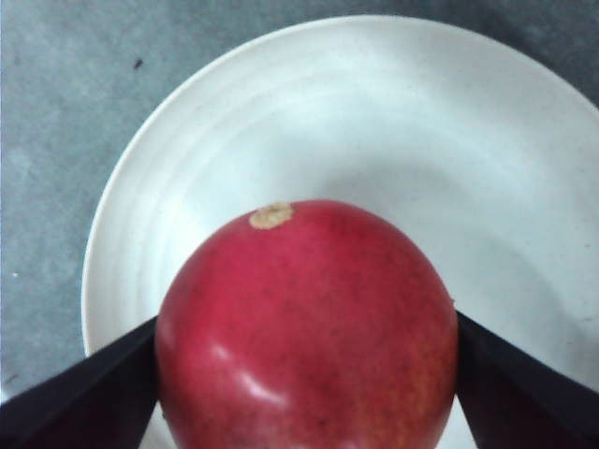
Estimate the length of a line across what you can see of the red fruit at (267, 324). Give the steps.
Physical size: about 7.0 cm
Edges: (156, 324), (457, 324)
Apparent size = 457 - 156 = 301 px
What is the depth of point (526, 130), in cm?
14.7
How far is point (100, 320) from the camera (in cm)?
16.9
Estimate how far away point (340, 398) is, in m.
0.077
